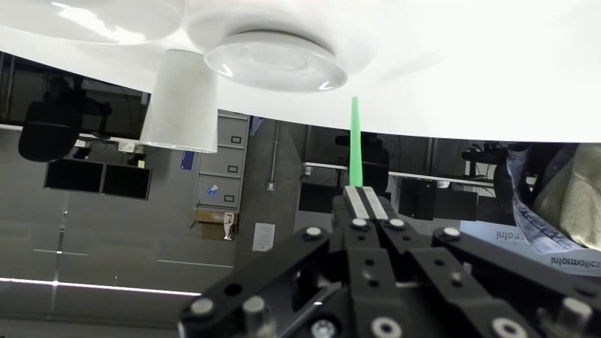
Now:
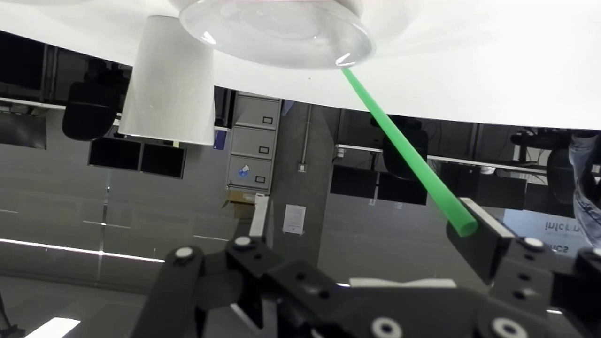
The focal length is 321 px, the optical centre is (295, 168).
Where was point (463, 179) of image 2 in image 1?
[422, 193]
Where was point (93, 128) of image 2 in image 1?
[54, 148]
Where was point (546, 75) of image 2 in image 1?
[469, 98]
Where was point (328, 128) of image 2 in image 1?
[296, 147]
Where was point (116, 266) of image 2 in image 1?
[72, 297]
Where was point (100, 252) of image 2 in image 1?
[55, 282]
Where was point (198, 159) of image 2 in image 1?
[165, 180]
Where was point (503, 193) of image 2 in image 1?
[458, 206]
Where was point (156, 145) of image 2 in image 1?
[119, 166]
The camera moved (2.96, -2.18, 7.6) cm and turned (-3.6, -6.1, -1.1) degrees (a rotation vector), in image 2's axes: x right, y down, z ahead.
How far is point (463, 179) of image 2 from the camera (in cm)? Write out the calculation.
Match in image 1: (422, 193)
Lens distortion: small
Without the rotation = (422, 193) rotated by (3.6, 6.1, 1.1) degrees = (463, 176)
Parallax in y = 176 − 179 = -3 px, too small to triangulate
Estimated depth ≈ 324.7 cm
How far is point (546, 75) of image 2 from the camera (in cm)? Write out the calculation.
Match in image 1: (469, 98)
Lens distortion: small
Without the rotation = (469, 98) rotated by (3.6, 6.1, 1.1) degrees = (521, 75)
Parallax in x = 521 − 546 = -25 px
Pixels from centre = 521 − 295 = 226 px
Depth = (focal length × move right − pixels from centre × move ahead) ÷ parallax = (321 × 2.96 − 226 × 7.6) ÷ (-25) = (950.16 − 1717.6) ÷ (-25) = -767.44 ÷ (-25) = 30.7 cm
